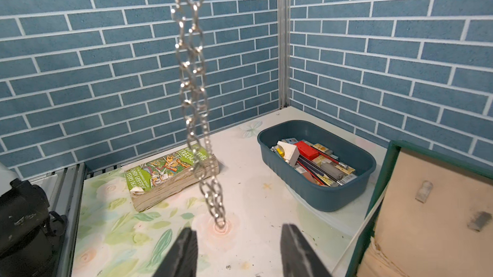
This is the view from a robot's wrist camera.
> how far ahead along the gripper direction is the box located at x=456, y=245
Approximately 69 mm
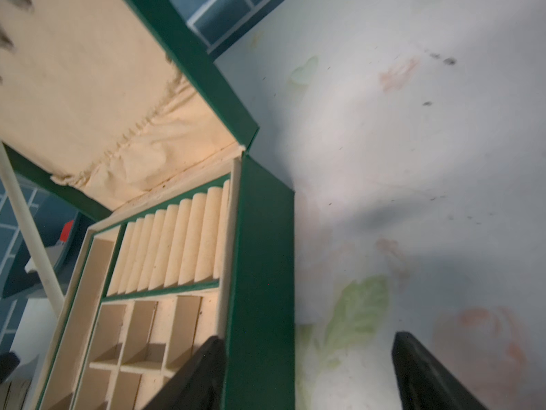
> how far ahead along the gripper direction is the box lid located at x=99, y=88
Approximately 119 mm
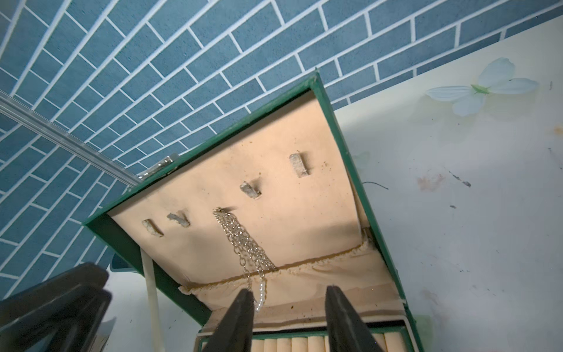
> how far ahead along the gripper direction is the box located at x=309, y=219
Approximately 62 mm
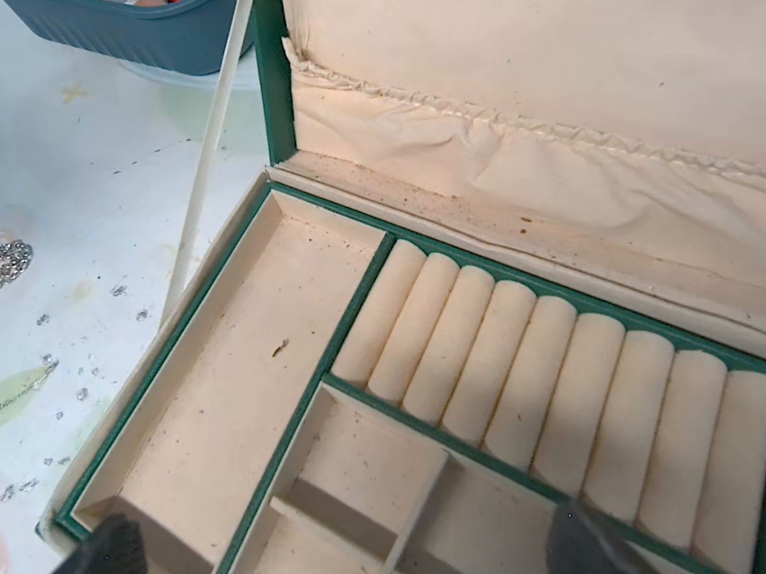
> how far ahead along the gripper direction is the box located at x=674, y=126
Approximately 125 mm
